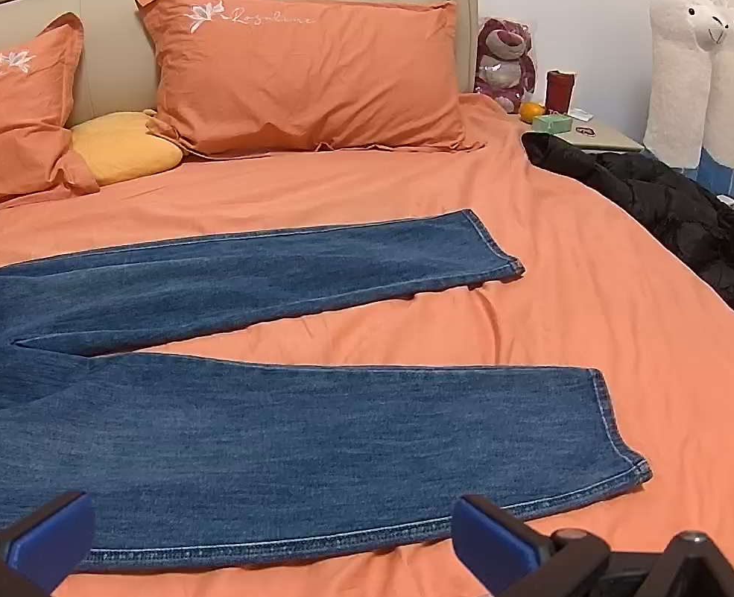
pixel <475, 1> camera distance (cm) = 140.4
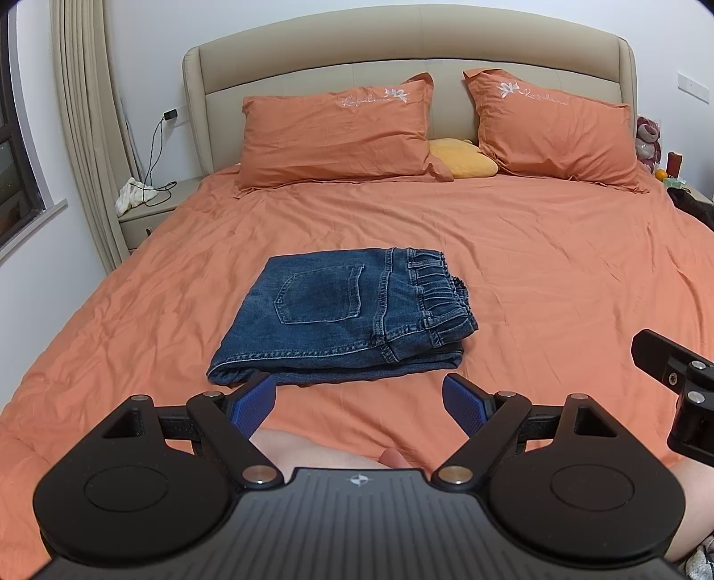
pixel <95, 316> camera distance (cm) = 58.4
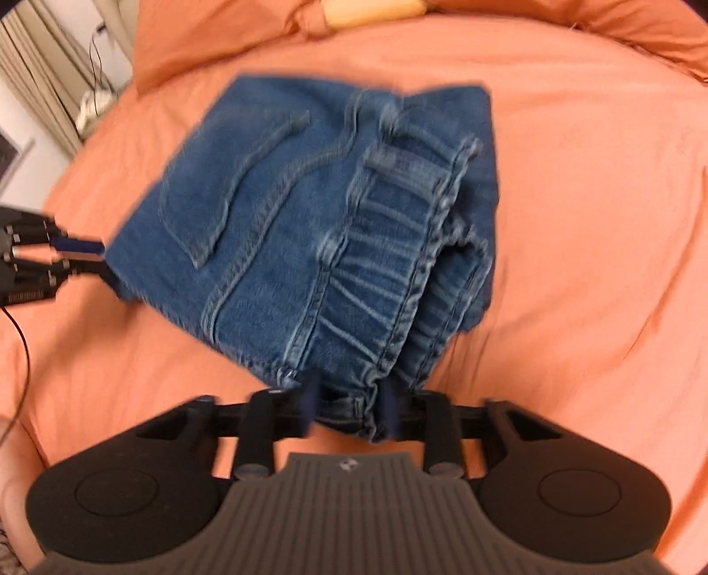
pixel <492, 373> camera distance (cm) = 18.9
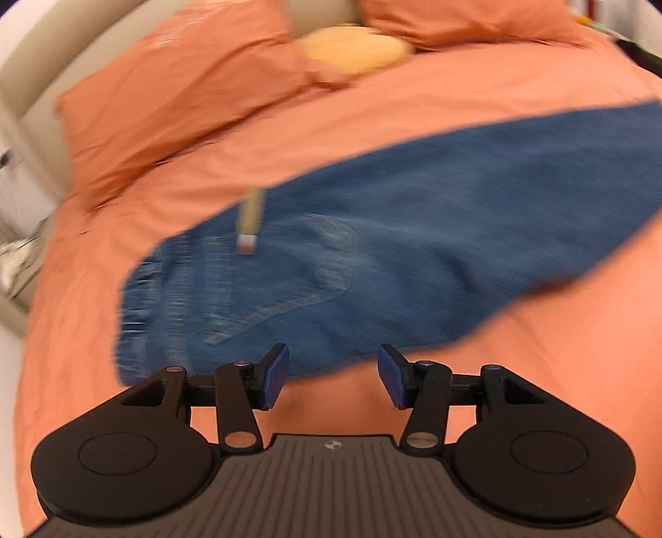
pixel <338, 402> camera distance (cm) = 19.3
